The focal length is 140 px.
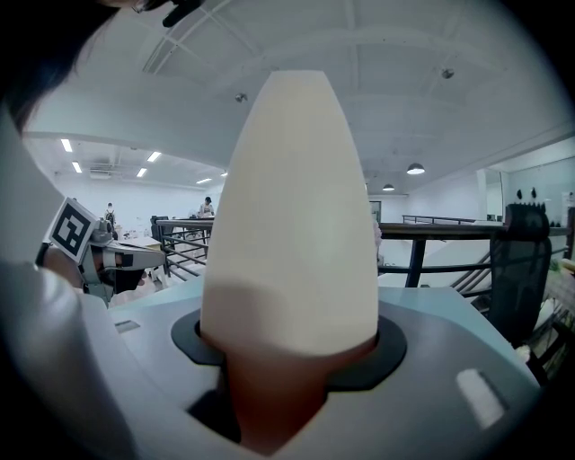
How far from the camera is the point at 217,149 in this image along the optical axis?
8.341 feet

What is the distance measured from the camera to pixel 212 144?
2373 millimetres

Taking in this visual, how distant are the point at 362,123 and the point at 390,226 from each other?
3668 mm

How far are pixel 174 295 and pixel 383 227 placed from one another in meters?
0.955

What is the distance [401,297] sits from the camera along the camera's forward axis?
381mm

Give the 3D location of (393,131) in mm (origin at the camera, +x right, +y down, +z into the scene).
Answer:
(2805, -2472, 2653)

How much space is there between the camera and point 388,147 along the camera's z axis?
3.325 meters

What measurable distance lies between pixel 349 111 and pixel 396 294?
3.688m

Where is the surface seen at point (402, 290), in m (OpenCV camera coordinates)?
(0.465, 0.271, 0.424)

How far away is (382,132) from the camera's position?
9.248 feet

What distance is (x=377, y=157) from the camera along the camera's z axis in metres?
3.982

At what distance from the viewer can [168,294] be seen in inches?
16.00

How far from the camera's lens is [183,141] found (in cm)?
188.0
